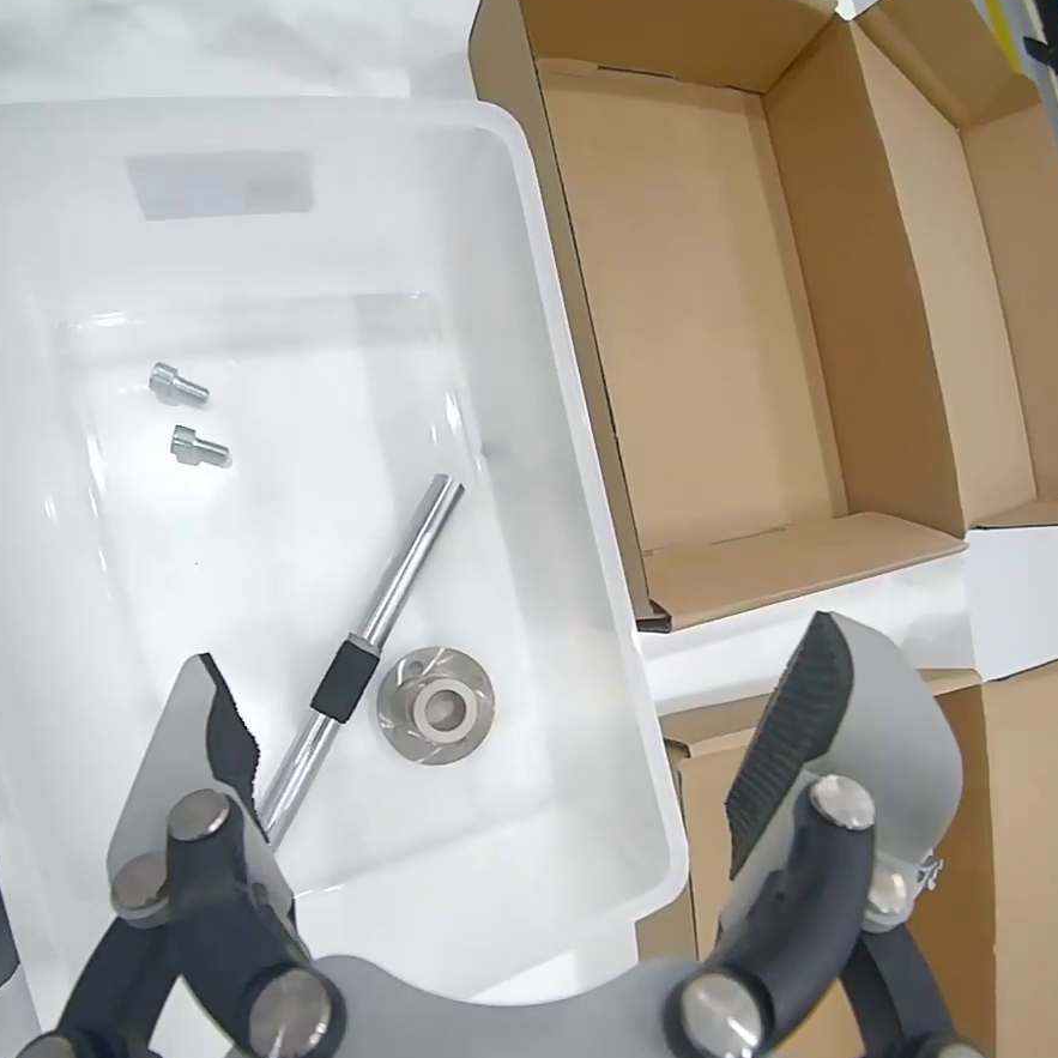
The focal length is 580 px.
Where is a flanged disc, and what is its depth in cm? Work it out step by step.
Position in the image: (437, 711)
Opposite edges: (434, 646), (434, 766)
Apparent size = 766 - 646 = 120 px
Physical size ≈ 5.6 cm
Distance = focal length * physical size / apparent size = 580 * 5.6 / 120 = 27.1 cm
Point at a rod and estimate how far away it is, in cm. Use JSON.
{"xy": [387, 605], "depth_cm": 26.6}
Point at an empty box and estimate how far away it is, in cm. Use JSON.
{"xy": [717, 324], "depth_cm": 35.2}
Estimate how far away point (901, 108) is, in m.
0.35
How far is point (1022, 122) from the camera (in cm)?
37.1
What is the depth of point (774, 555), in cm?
31.8
